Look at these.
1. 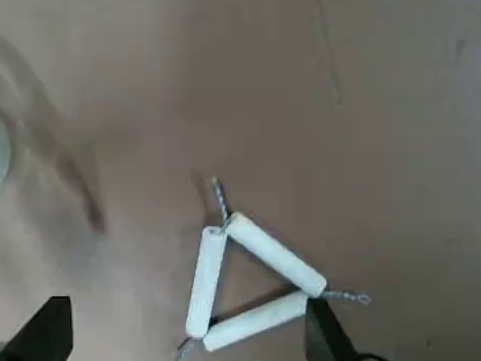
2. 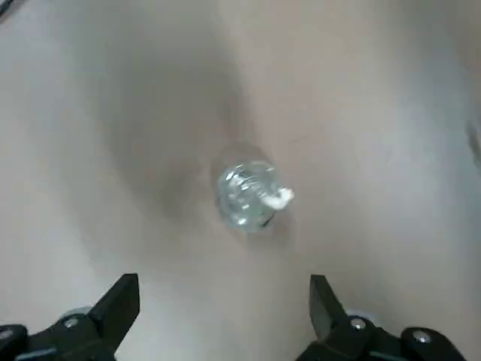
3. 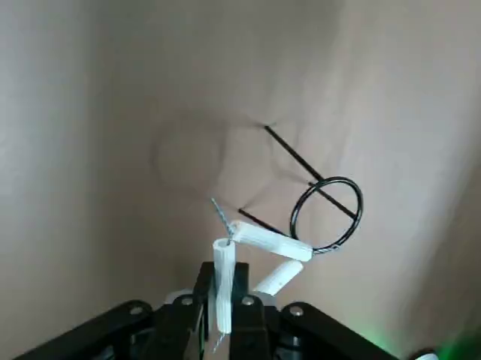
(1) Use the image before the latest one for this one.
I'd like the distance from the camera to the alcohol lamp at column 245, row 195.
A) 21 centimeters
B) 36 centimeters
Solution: B
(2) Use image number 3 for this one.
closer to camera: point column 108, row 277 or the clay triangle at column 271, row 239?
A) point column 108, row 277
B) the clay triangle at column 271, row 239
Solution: B
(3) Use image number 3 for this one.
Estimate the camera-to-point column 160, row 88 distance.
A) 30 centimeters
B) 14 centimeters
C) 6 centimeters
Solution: A
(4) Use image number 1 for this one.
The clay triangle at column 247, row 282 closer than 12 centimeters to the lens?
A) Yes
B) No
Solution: B
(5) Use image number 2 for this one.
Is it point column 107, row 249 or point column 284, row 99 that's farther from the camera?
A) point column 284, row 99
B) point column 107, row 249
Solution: A
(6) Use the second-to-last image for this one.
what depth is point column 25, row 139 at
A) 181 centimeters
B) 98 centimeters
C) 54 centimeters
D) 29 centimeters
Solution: D
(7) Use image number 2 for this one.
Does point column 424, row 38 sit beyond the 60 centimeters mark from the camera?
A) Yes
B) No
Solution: B
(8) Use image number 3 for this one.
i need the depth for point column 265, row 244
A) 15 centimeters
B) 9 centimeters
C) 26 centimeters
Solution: A
